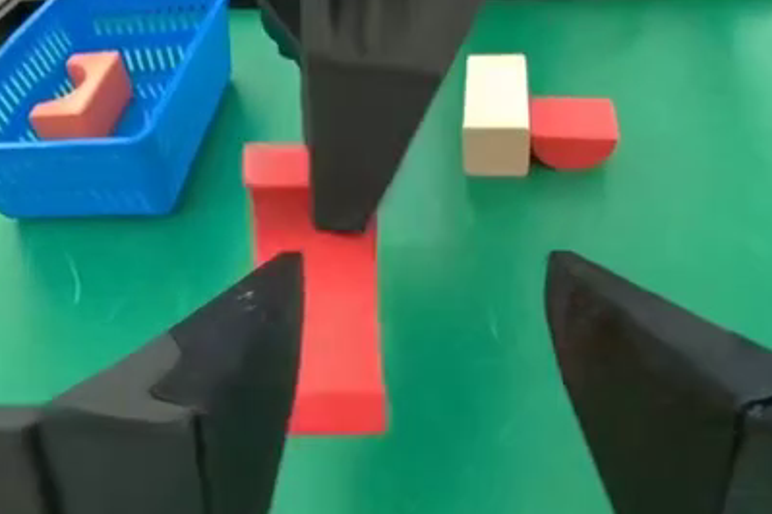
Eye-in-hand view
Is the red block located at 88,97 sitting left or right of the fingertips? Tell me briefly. From what I can see, left.
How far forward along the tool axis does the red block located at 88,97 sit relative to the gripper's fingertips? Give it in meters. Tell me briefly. Still 0.220 m.
